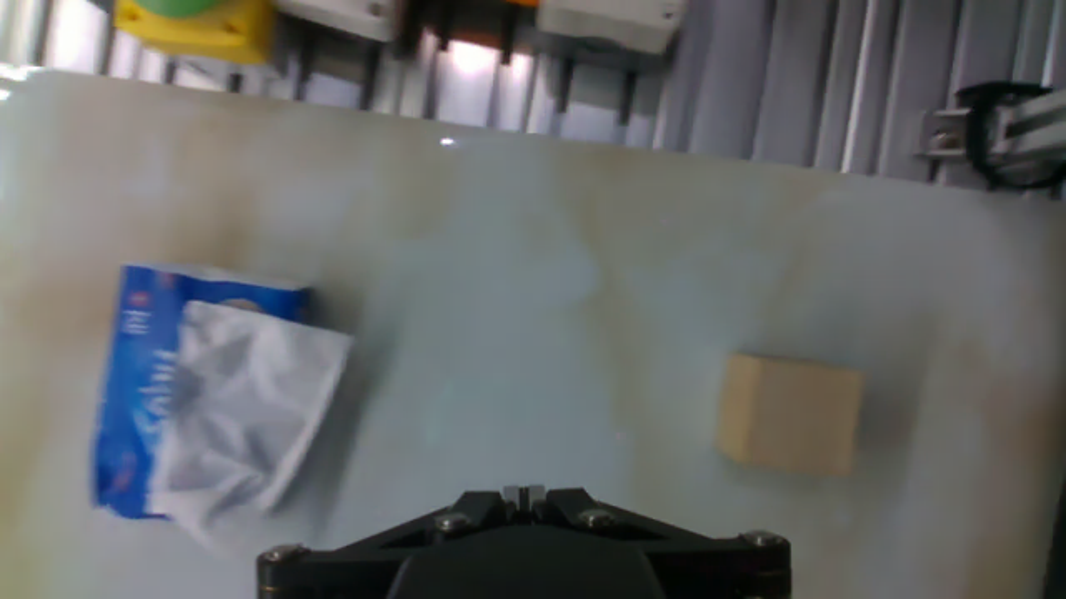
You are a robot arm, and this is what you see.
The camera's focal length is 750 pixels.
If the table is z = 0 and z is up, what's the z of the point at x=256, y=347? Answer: 4.1 cm.
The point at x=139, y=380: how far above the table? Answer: 5.0 cm.
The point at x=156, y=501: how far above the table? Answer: 5.3 cm.
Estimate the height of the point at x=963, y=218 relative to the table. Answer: 0.0 cm.
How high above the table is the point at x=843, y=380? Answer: 5.9 cm.
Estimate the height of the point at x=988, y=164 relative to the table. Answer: 2.2 cm.
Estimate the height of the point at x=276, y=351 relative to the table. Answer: 4.0 cm.
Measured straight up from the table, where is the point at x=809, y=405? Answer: 6.0 cm.
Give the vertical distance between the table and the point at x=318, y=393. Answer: 2.9 cm.
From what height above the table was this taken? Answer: 46.7 cm.
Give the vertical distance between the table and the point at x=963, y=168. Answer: 0.0 cm.
